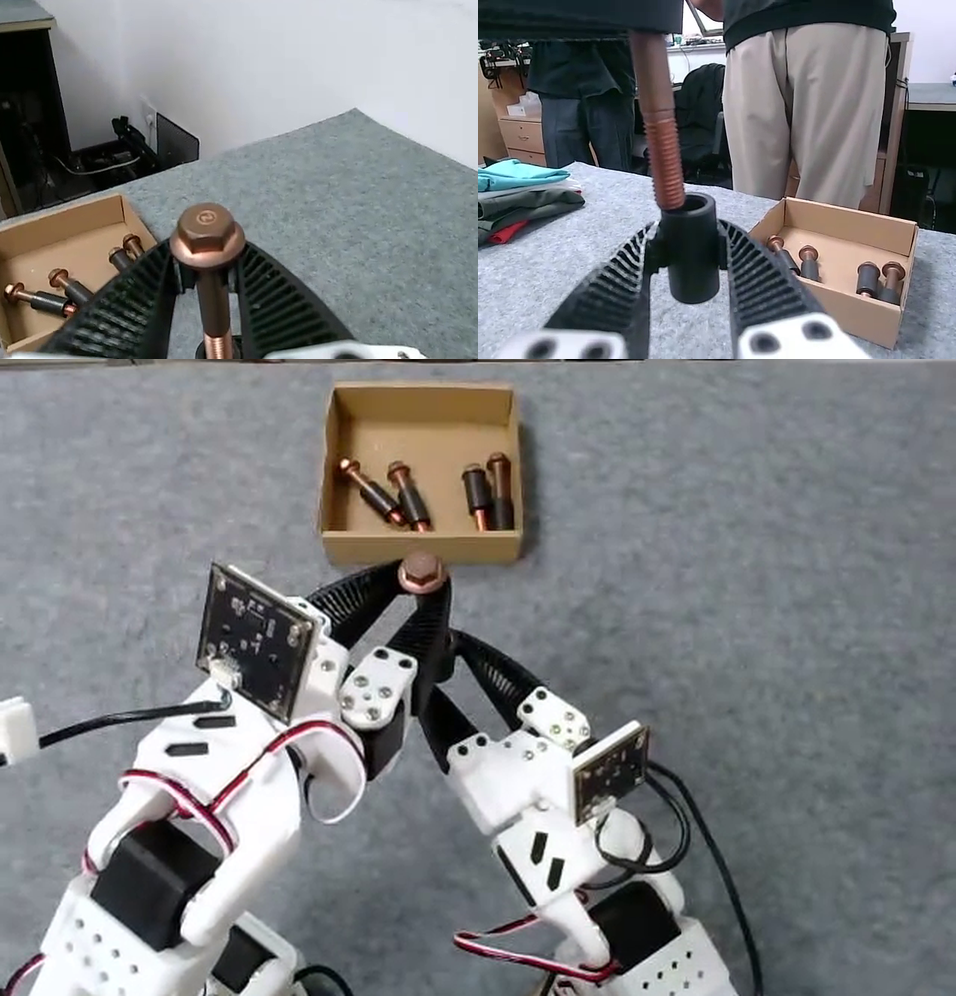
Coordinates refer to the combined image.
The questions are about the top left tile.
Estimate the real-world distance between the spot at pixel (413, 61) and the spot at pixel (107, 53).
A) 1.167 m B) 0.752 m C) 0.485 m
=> A) 1.167 m
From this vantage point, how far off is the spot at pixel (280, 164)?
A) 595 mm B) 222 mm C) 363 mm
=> A) 595 mm
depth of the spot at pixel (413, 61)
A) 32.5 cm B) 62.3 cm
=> B) 62.3 cm
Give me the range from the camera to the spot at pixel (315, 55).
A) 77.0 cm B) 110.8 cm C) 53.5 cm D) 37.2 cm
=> A) 77.0 cm
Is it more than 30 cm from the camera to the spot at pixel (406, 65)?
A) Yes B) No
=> A) Yes
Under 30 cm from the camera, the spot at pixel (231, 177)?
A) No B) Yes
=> A) No
